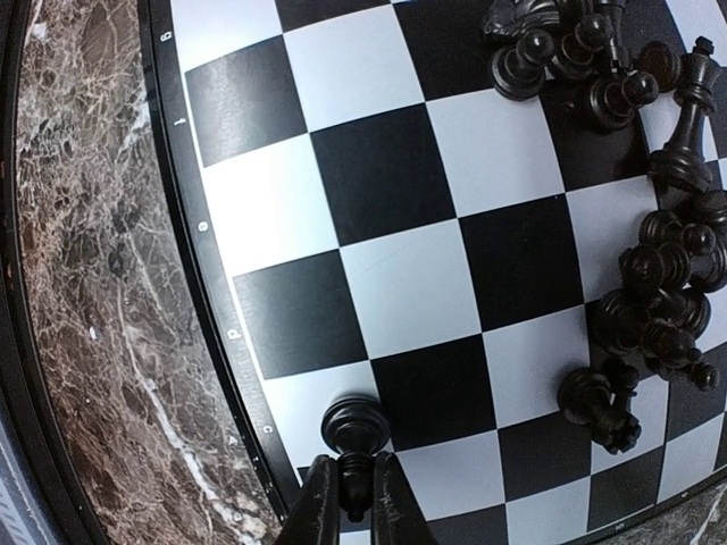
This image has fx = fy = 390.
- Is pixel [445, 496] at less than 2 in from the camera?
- no
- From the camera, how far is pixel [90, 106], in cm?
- Around 11.9 cm.
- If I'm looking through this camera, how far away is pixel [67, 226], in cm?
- Somewhere near 12.7 cm.
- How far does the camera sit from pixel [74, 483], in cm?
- 14.7 cm.
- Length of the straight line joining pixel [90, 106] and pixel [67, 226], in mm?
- My estimate is 49 mm.
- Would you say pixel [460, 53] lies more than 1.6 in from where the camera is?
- yes
